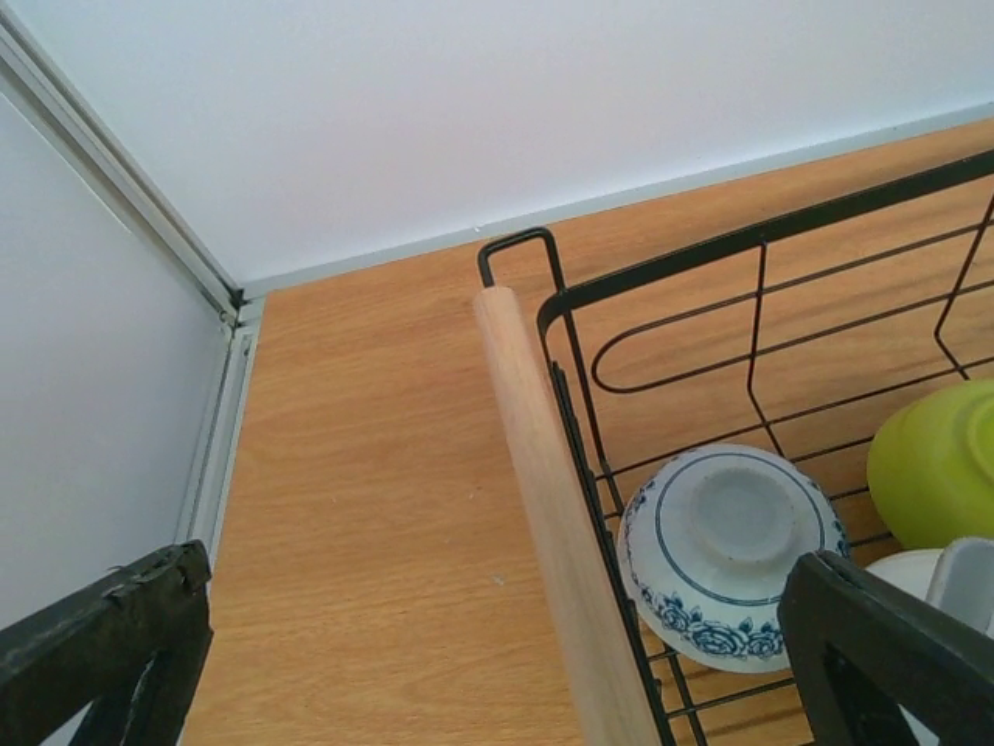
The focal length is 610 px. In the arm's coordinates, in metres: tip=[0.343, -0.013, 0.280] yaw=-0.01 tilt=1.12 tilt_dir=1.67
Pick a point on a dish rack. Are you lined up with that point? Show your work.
Dish rack: pixel (761, 233)
Going straight down, the gripper lands at: (560, 679)
Gap right in the image ~ 0.102 m
Gap up in the image ~ 0.199 m
Image right, in the arm's axes = (cos(yaw), sin(yaw)) = (cos(-0.01), sin(-0.01)) = (1.000, -0.010)
Image up, in the arm's axes = (-sin(yaw), cos(yaw)) = (0.010, 1.000)
Move = gap right * image right + gap up * image up = 0.102 * (1.000, -0.010) + 0.199 * (0.010, 1.000) = (0.104, 0.198) m
Goal = tip + move = (0.343, -0.013) + (0.104, 0.198) = (0.447, 0.185) m
Length of the move = sqrt(0.104**2 + 0.198**2) = 0.224 m
Lined up (within 0.02 m)? 0.224 >= 0.02, so no
